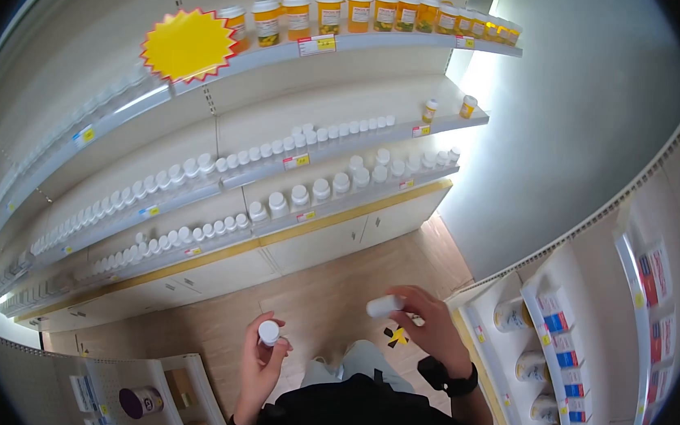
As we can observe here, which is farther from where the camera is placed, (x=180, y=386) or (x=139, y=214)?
(x=180, y=386)

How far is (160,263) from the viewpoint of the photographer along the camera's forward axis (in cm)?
75.7

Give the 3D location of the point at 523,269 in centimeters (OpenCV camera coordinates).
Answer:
(73.2, 23.2, 78.2)

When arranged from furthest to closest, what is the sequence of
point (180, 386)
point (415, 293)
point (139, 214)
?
1. point (180, 386)
2. point (139, 214)
3. point (415, 293)

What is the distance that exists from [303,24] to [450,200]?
147.0 cm

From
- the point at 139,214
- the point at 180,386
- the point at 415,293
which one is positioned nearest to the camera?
the point at 415,293

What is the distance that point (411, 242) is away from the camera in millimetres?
1520

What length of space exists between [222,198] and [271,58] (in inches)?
25.13

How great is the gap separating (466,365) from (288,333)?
120.5cm

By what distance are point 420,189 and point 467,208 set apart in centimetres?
72.8

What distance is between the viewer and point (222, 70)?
0.323 m

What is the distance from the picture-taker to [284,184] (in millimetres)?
874

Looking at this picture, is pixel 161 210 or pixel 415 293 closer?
pixel 415 293

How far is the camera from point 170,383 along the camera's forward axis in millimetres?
762

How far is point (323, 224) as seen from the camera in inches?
38.82

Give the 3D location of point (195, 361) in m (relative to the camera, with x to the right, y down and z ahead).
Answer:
(-0.766, 0.797, 0.986)

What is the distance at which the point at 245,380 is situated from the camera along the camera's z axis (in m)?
0.259

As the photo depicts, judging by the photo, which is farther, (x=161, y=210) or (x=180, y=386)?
(x=180, y=386)

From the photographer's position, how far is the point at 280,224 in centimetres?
86.5

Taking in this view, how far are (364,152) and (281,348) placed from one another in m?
0.817

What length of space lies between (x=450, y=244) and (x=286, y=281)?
1088mm

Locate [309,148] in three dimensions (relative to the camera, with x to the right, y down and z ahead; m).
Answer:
(-0.075, -0.156, 0.595)

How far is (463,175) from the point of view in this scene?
4.424ft
